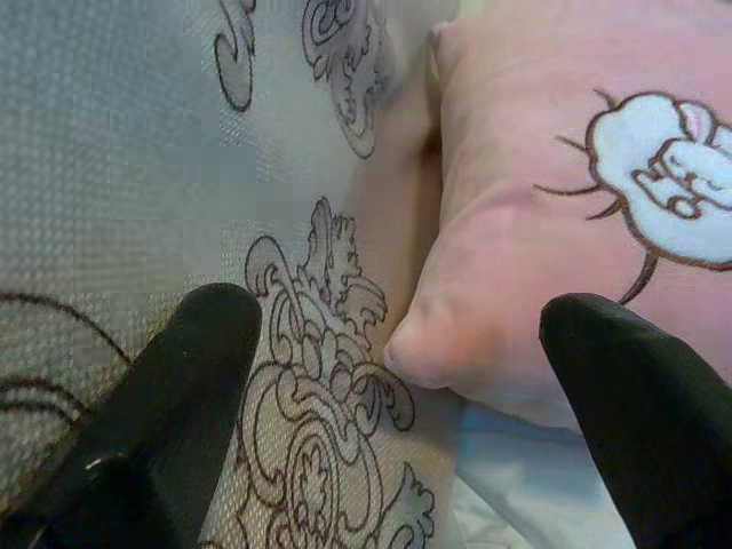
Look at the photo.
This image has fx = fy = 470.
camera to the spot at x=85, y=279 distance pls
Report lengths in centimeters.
~8.1 centimeters.
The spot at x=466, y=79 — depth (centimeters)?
~26.9 centimeters.
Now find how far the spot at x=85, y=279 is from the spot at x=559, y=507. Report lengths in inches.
~7.9 inches.
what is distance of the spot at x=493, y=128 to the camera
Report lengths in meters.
~0.210 meters.
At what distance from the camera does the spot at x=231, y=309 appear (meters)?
~0.089 meters.
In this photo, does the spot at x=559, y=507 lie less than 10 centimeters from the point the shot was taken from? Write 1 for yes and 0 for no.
0
